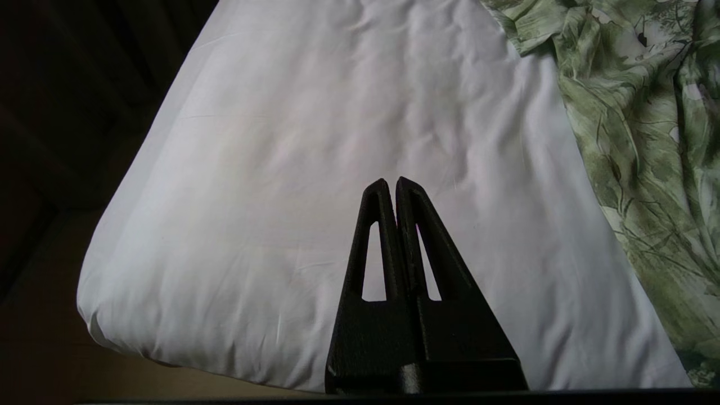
**Question:** distance from camera to point (x=73, y=217)? Answer in millimeters.
**Answer:** Around 1147 mm

**Question:** Compute the depth of point (x=383, y=333) in camera coordinates. Answer in millimeters.
**Answer:** Around 77 mm

**Question:** what depth is point (x=598, y=331) at
Answer in millimeters.
**Answer:** Around 280 mm

**Question:** depth from camera for point (x=96, y=66)
Answer in millimeters.
**Answer:** Around 1104 mm

